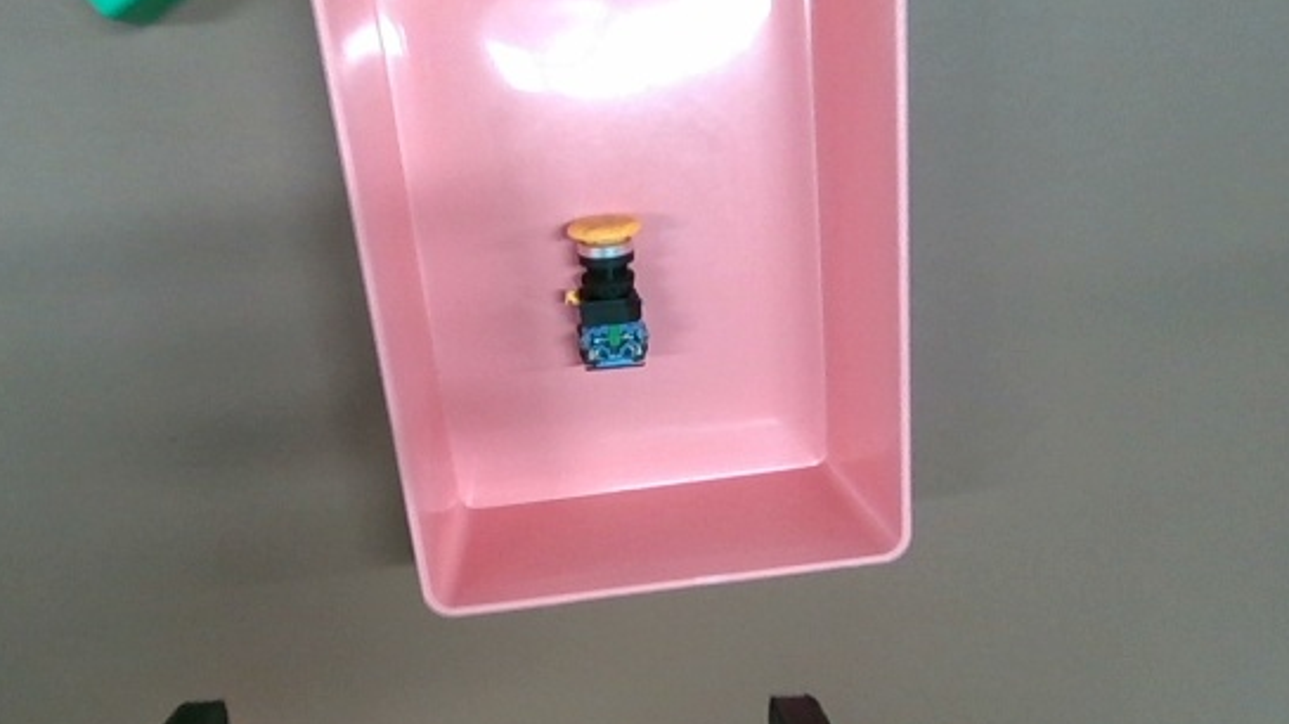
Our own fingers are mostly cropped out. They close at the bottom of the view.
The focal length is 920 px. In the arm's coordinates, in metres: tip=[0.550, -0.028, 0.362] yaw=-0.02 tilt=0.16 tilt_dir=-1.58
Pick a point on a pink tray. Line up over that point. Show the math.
Pink tray: pixel (663, 43)
Spot straight below the gripper: (533, 309)
Gap right in the picture ~ 0.068 m
Gap up in the picture ~ 0.137 m
Picture right, in the arm's axes = (cos(yaw), sin(yaw)) = (cos(-0.02), sin(-0.02)) = (1.000, -0.020)
Picture up, in the arm's axes = (-sin(yaw), cos(yaw)) = (0.020, 1.000)
Move = gap right * picture right + gap up * picture up = 0.068 * (1.000, -0.020) + 0.137 * (0.020, 1.000) = (0.071, 0.136) m
Target = tip + move = (0.550, -0.028) + (0.071, 0.136) = (0.621, 0.108) m
Distance to move = sqrt(0.071**2 + 0.136**2) = 0.153 m
Lined up before the move (within 0.02 m)? 0.153 >= 0.02, so no
